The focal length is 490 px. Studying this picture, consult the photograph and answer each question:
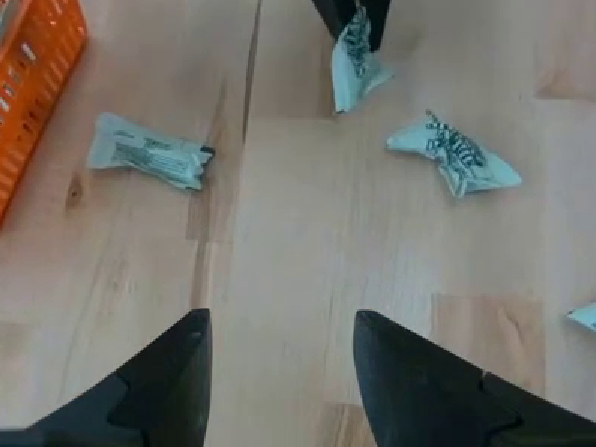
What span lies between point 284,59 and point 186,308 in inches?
5.21

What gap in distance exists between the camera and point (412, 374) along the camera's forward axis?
0.079m

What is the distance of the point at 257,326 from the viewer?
20.8cm

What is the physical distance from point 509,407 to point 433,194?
0.537ft

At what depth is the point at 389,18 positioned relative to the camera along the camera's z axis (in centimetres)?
25.2

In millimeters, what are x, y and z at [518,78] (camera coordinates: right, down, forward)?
(99, -66, 238)

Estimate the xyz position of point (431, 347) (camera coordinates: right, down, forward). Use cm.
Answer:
(2.3, 2.2, 8.8)

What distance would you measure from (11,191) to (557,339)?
0.838 ft

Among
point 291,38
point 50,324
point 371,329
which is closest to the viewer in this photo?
point 371,329

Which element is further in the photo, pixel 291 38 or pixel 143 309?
pixel 291 38

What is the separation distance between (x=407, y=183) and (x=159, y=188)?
11.5 centimetres

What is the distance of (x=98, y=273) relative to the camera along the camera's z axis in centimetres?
21.9

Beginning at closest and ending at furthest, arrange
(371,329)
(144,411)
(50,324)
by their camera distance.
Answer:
(144,411) → (371,329) → (50,324)

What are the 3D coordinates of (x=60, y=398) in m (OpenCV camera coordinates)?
(-0.106, 0.078, 0.202)

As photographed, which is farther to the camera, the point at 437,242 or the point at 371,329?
the point at 437,242

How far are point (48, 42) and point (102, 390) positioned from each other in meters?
0.215

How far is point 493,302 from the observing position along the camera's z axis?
20.7 cm

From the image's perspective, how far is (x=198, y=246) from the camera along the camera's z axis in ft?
0.724

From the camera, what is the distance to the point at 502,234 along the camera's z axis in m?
0.216

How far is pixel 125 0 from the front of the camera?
0.874 ft

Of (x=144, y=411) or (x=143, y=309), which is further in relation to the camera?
(x=143, y=309)

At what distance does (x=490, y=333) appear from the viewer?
0.667 feet

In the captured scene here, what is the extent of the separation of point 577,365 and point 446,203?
0.080 metres
